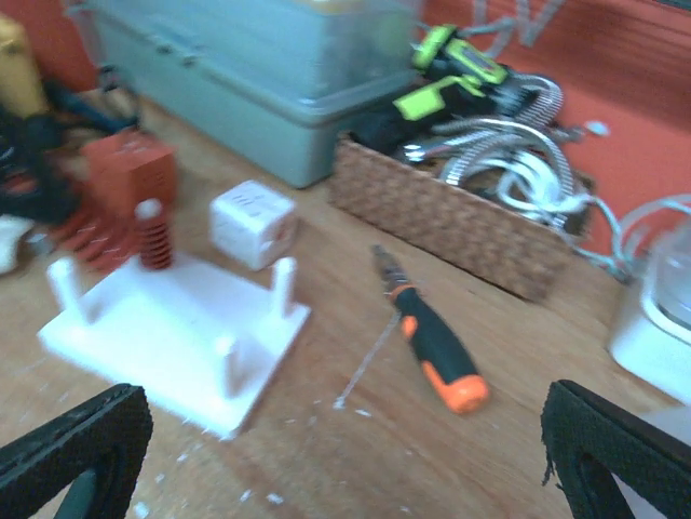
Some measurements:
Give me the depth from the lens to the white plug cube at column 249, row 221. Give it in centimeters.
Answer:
Roughly 36.1 cm.
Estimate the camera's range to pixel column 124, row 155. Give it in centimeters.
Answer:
Somewhere near 38.9 cm.
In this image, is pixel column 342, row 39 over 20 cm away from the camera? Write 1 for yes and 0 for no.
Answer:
1
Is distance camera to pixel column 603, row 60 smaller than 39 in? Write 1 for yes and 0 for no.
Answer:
1
